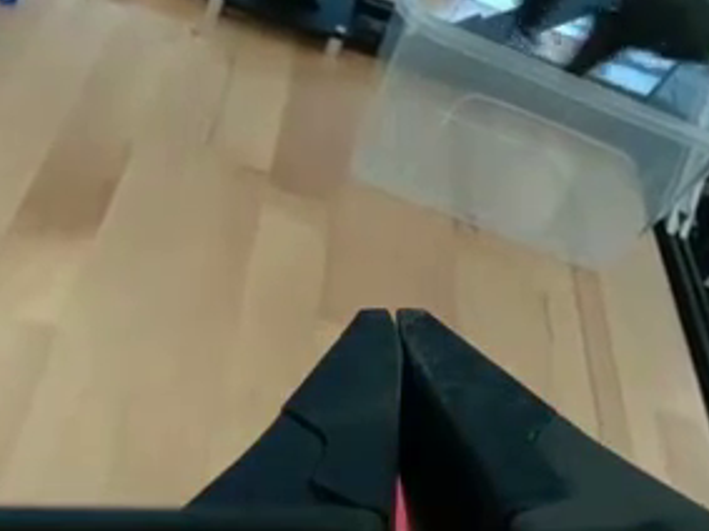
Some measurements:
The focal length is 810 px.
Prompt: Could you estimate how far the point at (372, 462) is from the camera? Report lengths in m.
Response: 0.068 metres.

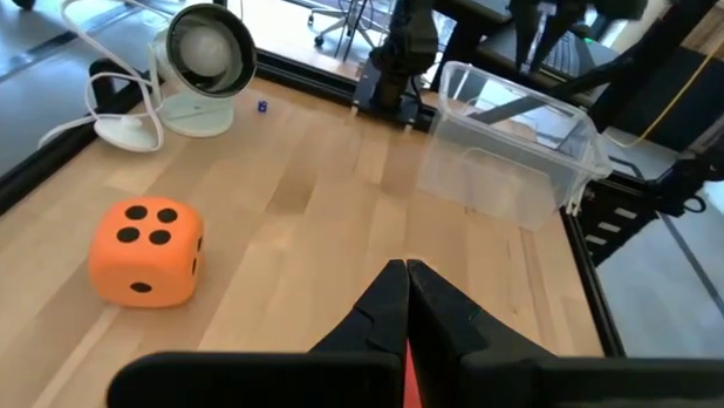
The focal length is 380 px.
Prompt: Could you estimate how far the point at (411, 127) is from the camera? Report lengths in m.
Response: 0.738 metres.

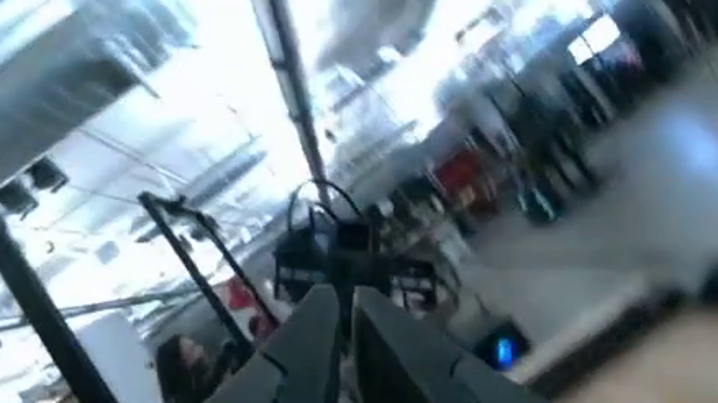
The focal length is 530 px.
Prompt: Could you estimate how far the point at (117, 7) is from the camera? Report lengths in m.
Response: 2.341 metres.

